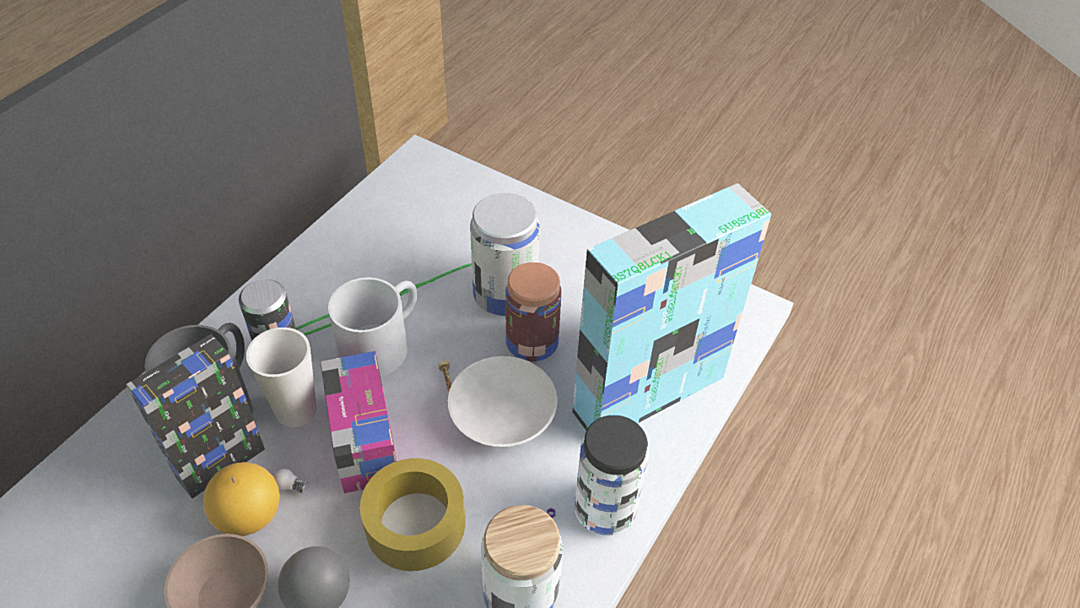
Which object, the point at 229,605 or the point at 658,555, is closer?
the point at 229,605

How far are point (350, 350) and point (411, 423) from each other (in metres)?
0.114

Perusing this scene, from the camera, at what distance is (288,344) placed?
3.508 ft

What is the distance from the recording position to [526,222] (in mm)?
1127

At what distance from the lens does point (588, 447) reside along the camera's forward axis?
92.8 centimetres

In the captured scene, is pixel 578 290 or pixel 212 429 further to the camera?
pixel 578 290

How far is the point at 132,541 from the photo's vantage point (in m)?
1.004

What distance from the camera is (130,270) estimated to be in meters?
1.235

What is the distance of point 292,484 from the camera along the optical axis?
1035 millimetres

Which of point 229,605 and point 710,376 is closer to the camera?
point 229,605

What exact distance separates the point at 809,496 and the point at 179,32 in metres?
1.452

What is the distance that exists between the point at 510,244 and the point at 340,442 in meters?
0.309

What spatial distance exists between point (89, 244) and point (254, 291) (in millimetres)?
258

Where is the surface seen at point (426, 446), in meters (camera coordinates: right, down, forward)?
(-0.133, 0.166, 1.091)

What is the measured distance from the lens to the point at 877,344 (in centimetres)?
217.4

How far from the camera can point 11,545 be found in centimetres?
99.8

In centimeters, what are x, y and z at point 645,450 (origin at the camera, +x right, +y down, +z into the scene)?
(10.6, 14.6, 92.9)
